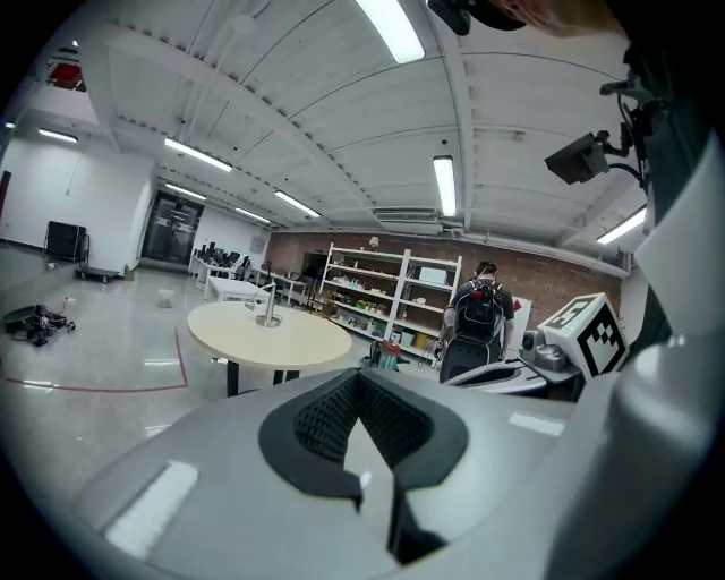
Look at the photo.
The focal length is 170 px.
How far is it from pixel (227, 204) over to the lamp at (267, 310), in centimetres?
582.0 centimetres
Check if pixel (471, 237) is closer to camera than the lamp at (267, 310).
no
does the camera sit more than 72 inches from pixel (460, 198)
yes
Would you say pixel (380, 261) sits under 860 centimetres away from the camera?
yes
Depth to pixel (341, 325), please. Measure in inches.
162.3 inches
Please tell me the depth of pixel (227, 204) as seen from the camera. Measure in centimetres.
445.2 centimetres
